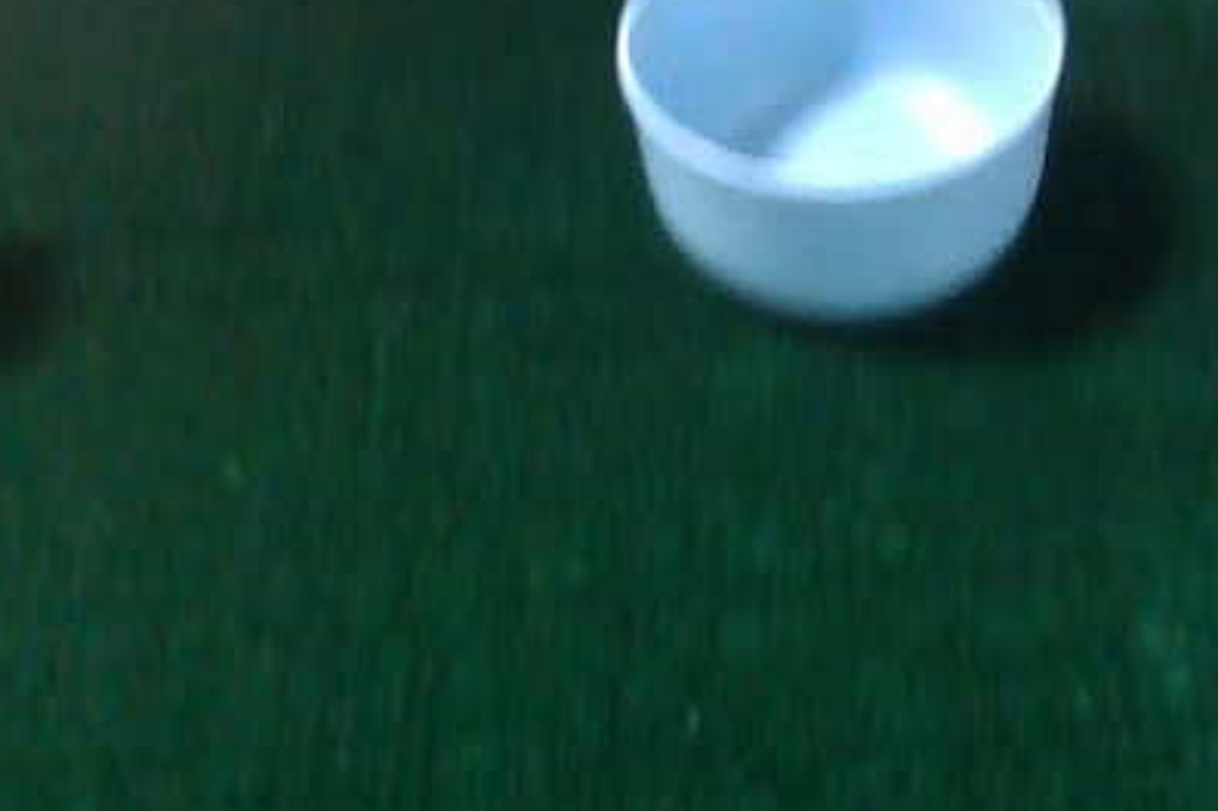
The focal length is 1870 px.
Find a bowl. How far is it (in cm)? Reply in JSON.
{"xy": [837, 75], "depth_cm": 54.6}
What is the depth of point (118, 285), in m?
0.509
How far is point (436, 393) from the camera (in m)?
0.488
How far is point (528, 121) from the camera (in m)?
0.550
